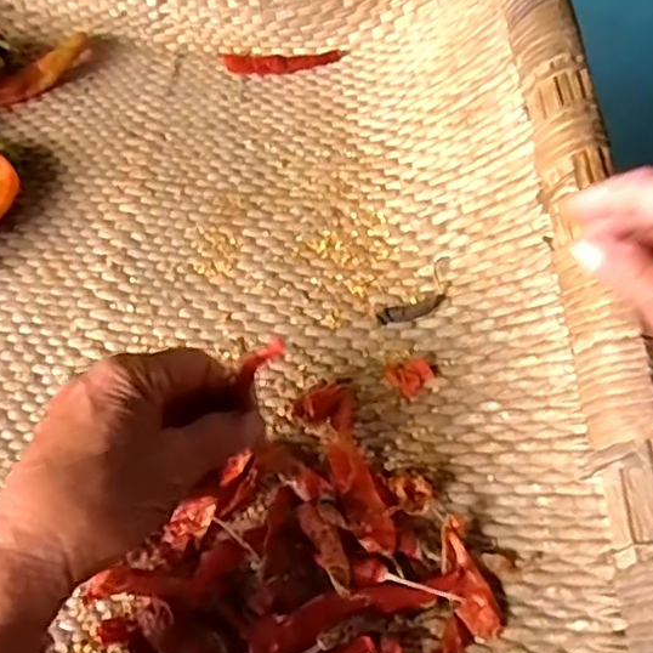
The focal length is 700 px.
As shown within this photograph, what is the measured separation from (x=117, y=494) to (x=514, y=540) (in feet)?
0.702

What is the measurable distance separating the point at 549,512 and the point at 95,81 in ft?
1.532

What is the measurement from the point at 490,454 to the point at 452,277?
0.124m

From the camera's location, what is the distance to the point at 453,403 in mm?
412

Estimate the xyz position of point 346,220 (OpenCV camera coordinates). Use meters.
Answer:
(0.014, -0.076, 0.501)

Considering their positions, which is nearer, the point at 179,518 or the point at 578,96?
the point at 179,518

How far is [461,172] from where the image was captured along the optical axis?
1.597 feet

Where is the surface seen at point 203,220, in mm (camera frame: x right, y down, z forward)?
(-84, -73, 483)

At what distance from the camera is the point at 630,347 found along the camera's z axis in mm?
356

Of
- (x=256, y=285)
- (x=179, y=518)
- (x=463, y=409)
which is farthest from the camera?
(x=256, y=285)

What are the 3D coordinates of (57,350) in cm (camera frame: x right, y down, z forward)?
(-15.9, 1.4, 41.6)

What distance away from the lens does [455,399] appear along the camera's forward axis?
0.413m

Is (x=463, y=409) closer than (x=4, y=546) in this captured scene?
No

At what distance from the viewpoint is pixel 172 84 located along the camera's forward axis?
1.878ft

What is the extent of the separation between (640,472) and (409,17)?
42.5cm

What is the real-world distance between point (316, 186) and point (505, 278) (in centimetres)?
16.2

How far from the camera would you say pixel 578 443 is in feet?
1.203

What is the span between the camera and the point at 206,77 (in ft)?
1.907

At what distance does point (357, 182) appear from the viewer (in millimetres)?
522

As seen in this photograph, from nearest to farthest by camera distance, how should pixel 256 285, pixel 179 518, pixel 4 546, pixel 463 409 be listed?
pixel 4 546
pixel 179 518
pixel 463 409
pixel 256 285

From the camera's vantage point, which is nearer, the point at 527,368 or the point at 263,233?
the point at 527,368

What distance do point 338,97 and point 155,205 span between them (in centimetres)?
19.0

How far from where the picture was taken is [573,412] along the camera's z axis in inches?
14.78
